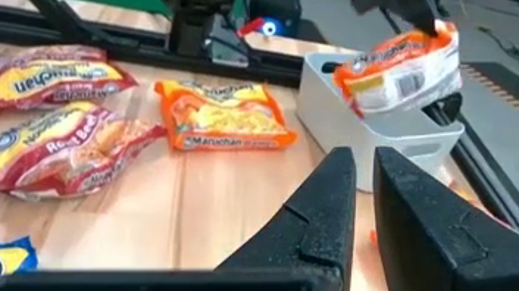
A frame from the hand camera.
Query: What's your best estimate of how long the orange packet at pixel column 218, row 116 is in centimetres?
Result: 13.6 cm.
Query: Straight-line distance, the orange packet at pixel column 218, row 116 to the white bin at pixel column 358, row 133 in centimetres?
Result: 15.6 cm.
